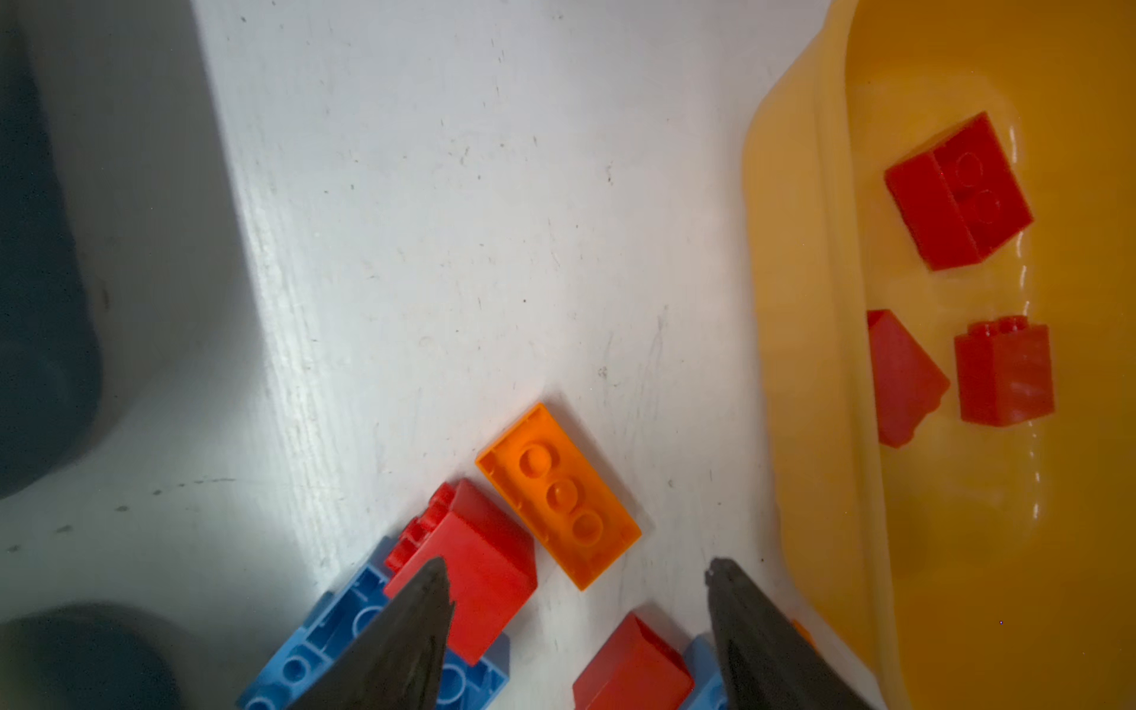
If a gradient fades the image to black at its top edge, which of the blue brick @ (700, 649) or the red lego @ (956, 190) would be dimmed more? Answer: the red lego
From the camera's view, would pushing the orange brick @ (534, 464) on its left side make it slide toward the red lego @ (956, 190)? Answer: yes
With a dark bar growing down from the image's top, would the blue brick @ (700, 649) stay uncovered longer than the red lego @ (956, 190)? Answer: yes
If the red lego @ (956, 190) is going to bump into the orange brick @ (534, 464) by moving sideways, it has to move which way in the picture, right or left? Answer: left
